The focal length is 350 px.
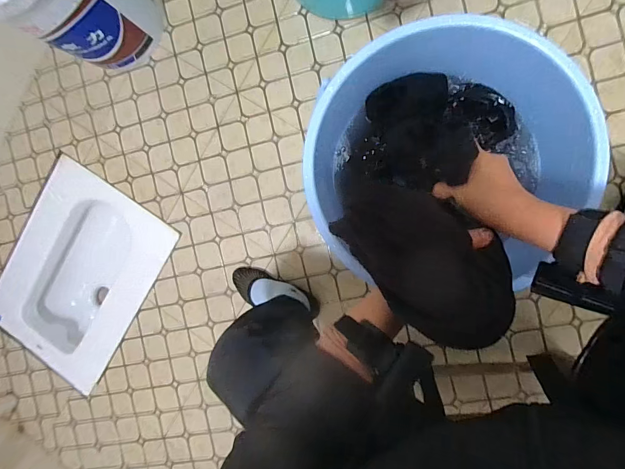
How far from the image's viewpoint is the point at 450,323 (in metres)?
0.337

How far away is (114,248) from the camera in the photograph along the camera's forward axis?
117.7 cm

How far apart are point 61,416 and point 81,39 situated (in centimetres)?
102.6

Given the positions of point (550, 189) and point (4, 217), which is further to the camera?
point (4, 217)

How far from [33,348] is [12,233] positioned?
0.354 m

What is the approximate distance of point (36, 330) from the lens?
104.5cm

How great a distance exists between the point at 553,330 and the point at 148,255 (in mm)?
1052

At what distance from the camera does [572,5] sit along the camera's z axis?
0.715 m

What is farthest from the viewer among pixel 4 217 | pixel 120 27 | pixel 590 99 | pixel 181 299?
pixel 4 217

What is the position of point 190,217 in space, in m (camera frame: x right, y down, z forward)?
(-0.326, -0.046, 0.924)

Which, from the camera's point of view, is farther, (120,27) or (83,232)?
(83,232)

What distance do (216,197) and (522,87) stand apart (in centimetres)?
70.6

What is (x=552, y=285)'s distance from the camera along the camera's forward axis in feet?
1.137

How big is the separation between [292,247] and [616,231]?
0.660 m

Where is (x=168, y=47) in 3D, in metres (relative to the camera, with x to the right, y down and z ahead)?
(-0.380, -0.492, 0.891)

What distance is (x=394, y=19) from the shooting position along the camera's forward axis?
78.6cm

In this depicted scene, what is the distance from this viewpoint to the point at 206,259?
0.918m

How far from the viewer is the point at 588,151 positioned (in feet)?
1.383

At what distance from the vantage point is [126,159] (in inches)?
36.97

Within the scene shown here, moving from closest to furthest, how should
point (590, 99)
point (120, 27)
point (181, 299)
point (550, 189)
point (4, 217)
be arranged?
point (590, 99) < point (550, 189) < point (120, 27) < point (181, 299) < point (4, 217)

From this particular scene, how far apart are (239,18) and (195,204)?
487 millimetres

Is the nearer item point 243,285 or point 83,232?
point 243,285

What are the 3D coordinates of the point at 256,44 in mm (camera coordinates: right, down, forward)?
(-141, -476, 848)
